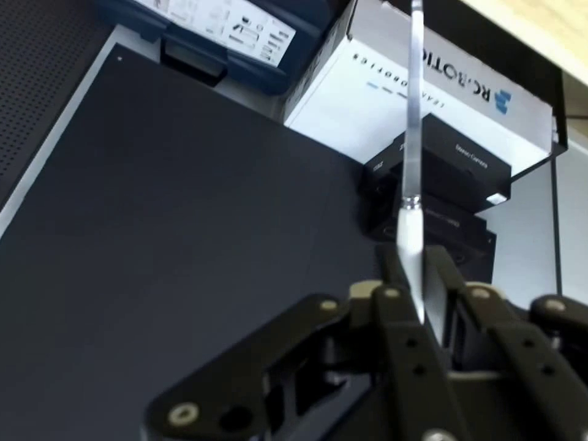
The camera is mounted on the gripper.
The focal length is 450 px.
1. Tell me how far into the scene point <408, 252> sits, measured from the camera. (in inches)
Point <408, 252> has a depth from the camera of 6 inches.
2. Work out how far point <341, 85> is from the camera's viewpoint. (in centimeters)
Point <341, 85> sits 74 centimeters from the camera.
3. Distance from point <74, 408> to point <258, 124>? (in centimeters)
The direct distance between point <258, 124> and point <74, 408> works out to 54 centimeters.
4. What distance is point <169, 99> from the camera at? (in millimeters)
From the viewpoint of this photo, point <169, 99> is 800 millimeters away.
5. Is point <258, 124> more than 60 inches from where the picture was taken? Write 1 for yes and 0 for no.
0
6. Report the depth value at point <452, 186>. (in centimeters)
From the lens, point <452, 186> is about 78 centimeters away.
